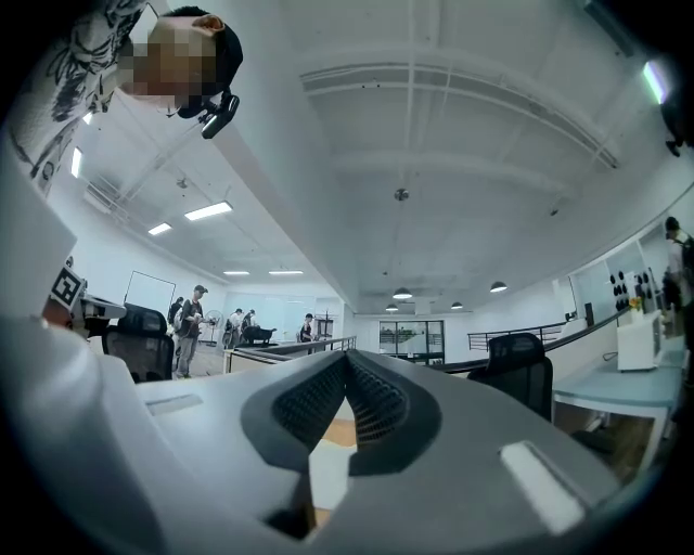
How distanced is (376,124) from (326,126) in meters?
0.663

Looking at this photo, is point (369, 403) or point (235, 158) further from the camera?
point (235, 158)

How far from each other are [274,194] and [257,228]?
3.357 metres

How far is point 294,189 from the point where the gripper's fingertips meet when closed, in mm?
1602

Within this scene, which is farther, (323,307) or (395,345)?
(395,345)

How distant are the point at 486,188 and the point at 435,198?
101.8 cm

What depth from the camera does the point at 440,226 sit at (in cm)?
347.1

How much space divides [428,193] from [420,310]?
4.930 m

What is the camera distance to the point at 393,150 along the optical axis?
204.5cm

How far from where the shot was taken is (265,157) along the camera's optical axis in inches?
36.60

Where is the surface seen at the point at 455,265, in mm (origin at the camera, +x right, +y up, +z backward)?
(3724, 209, -5015)

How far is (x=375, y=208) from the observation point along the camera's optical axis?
3199mm

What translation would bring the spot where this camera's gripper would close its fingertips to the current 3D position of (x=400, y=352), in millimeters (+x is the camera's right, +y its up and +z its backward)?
(2258, -3402, -6205)

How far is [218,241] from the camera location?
14.532 feet

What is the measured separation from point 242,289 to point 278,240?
2968 mm

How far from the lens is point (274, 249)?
4949 mm

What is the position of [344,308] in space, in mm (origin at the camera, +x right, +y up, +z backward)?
(-104, -1279, -5519)

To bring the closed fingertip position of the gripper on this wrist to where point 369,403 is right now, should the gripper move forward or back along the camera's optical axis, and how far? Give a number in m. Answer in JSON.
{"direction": "back", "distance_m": 0.026}

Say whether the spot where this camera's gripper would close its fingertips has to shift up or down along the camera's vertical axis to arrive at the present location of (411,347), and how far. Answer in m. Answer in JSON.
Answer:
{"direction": "down", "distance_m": 3.197}

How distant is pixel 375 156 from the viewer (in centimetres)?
216.8

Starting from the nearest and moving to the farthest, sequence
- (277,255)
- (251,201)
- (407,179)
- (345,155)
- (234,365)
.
(234,365), (345,155), (407,179), (251,201), (277,255)

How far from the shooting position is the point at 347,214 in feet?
11.111

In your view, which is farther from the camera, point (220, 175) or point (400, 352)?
point (400, 352)

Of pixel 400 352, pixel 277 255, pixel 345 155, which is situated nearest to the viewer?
pixel 345 155

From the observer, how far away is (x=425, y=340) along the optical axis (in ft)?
20.909

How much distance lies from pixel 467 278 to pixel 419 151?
217.00 inches

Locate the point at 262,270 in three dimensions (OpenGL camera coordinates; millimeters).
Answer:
(-3260, 26, -5921)
